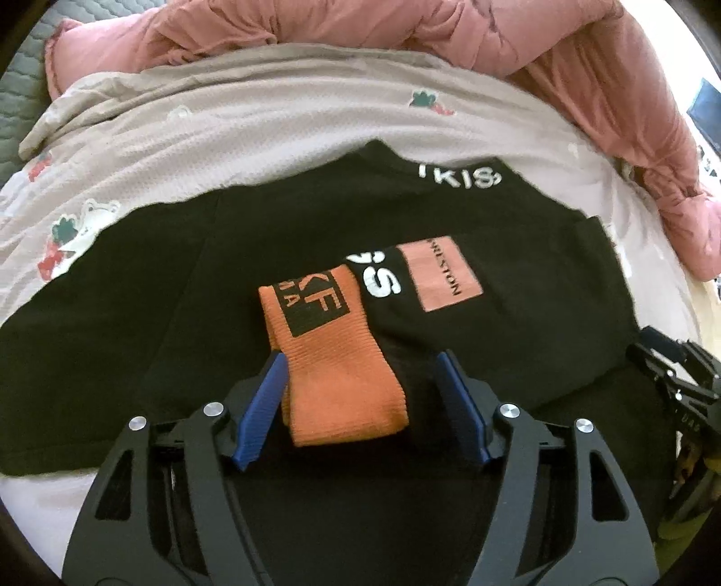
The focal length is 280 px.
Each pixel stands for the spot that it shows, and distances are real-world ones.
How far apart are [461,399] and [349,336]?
63 millimetres

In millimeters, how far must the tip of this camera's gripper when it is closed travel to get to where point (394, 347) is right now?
18

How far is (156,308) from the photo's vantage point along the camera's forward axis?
0.391ft

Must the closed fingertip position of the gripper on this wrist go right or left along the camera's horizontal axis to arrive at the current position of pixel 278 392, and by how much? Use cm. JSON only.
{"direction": "left", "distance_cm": 3.1}

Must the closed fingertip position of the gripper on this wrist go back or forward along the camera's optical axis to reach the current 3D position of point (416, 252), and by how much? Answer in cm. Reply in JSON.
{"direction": "forward", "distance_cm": 3.3}

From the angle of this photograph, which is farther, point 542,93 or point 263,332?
point 542,93

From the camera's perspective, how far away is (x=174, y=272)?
130mm

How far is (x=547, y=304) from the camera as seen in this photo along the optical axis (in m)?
0.158

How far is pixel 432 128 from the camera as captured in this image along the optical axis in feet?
0.809

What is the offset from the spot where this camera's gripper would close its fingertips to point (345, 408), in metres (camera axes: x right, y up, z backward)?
(-0.005, -0.012, 0.029)

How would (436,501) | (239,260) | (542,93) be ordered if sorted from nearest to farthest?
(436,501) < (239,260) < (542,93)

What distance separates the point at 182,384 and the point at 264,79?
362 mm

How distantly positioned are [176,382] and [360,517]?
101mm

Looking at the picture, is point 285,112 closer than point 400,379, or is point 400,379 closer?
point 400,379

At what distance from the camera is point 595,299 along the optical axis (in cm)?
16.9

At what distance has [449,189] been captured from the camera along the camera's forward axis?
0.661 feet

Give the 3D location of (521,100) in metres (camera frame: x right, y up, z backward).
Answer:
(0.279, 0.323, -0.339)

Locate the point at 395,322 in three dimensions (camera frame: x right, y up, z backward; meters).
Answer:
(0.018, -0.017, -0.138)

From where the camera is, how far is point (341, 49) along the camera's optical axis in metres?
0.286

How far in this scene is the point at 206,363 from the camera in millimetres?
111

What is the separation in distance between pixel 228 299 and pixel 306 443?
8.0cm

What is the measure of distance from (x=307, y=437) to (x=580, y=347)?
171mm

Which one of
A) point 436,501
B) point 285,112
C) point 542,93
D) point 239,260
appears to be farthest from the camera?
point 542,93

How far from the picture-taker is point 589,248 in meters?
0.199

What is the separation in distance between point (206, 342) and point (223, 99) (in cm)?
29.3

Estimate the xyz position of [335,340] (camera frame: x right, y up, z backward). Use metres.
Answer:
(-0.012, -0.024, -0.128)

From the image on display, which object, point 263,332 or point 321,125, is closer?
point 263,332
